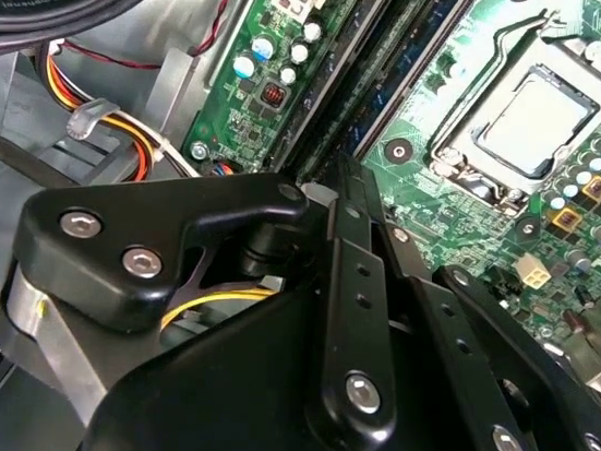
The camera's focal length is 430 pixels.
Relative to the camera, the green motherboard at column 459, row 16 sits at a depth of 15.2 cm.
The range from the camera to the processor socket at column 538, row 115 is 16.6 cm.
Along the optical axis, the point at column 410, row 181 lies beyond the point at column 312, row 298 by 9.9 cm.
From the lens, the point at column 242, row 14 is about 15.9 cm away.
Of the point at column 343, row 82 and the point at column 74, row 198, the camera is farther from the point at column 343, row 82.
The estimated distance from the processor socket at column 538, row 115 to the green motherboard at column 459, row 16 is 5.1 cm.
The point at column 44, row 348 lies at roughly 7.7 cm from the camera.
